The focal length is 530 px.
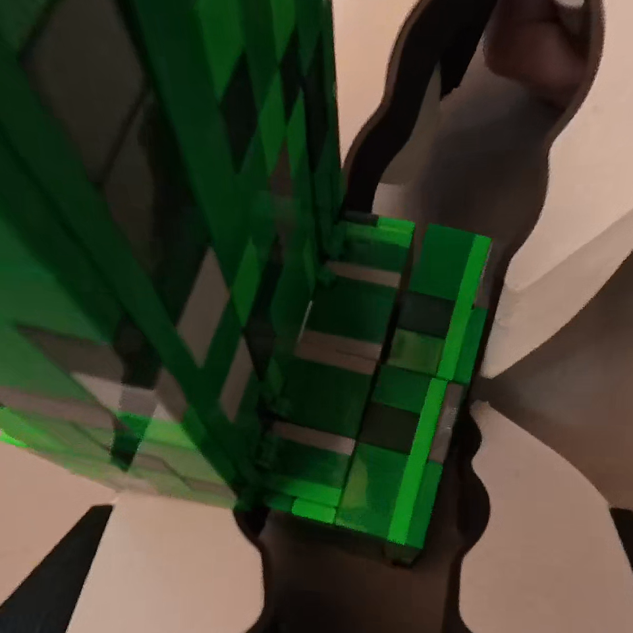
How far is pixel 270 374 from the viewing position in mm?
89

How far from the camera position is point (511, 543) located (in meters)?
0.076

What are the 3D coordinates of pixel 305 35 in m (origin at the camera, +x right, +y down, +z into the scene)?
(-0.001, -0.035, 0.081)

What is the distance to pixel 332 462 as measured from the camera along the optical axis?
9.1 centimetres

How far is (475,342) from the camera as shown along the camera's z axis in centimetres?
10.2

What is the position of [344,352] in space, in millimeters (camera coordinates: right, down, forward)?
(6, 8, 101)

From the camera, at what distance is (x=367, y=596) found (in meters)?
0.121

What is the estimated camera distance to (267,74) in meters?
0.072

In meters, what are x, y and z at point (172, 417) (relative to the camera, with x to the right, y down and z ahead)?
(-0.016, 0.012, 0.061)

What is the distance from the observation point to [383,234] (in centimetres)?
11.4

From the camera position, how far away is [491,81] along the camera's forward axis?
8.07 inches

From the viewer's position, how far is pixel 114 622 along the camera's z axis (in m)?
0.066
